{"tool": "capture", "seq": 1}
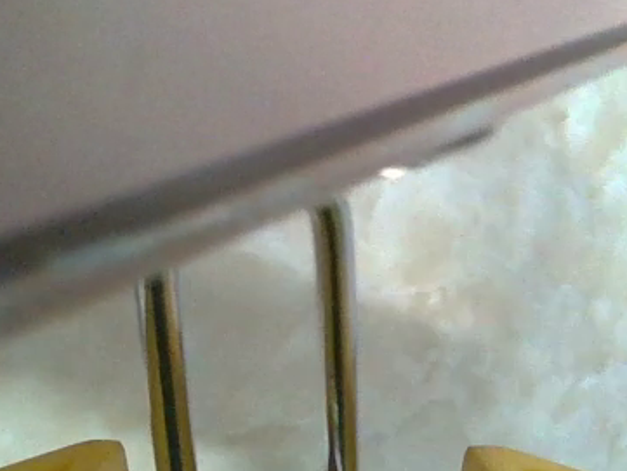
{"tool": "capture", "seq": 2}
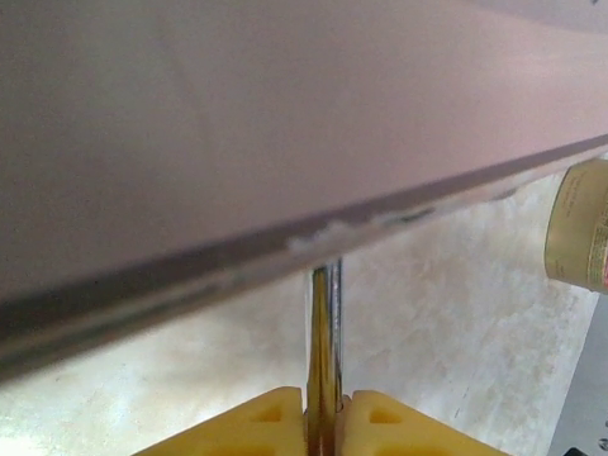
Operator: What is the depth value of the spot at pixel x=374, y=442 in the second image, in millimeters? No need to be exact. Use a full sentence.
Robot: The photo places the spot at pixel x=374, y=442 in the second image at a depth of 71 mm.
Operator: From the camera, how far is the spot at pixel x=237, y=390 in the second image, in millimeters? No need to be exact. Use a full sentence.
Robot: Measured from the camera, the spot at pixel x=237, y=390 in the second image is 151 mm away.
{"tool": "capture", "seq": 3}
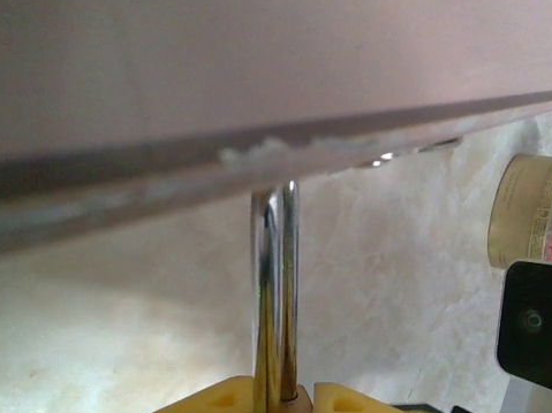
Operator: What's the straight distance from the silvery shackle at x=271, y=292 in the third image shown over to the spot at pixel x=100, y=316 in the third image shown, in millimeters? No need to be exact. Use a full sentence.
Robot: Measured point to point, the silvery shackle at x=271, y=292 in the third image shown and the spot at pixel x=100, y=316 in the third image shown are 67 mm apart.
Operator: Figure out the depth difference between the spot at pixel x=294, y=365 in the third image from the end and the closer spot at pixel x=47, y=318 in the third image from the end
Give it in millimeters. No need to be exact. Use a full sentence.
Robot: The distance from the camera to the spot at pixel x=294, y=365 in the third image from the end exceeds that to the spot at pixel x=47, y=318 in the third image from the end by 47 mm.
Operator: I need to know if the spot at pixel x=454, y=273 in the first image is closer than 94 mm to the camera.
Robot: No.
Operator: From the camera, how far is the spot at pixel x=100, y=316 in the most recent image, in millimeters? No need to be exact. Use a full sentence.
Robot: From the lens, the spot at pixel x=100, y=316 in the most recent image is about 114 mm away.
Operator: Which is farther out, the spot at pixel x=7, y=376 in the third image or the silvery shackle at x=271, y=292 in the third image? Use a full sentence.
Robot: Of the pair the spot at pixel x=7, y=376 in the third image and the silvery shackle at x=271, y=292 in the third image, the one farther out is the spot at pixel x=7, y=376 in the third image.
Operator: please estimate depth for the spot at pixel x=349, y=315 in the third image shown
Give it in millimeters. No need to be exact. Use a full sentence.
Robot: The distance between the lens and the spot at pixel x=349, y=315 in the third image shown is 209 mm.
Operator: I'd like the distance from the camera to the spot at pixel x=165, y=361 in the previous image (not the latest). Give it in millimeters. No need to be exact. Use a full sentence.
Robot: The photo places the spot at pixel x=165, y=361 in the previous image (not the latest) at a depth of 129 mm.
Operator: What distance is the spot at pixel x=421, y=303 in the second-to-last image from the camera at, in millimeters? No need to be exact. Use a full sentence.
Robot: From the lens, the spot at pixel x=421, y=303 in the second-to-last image is about 227 mm away.
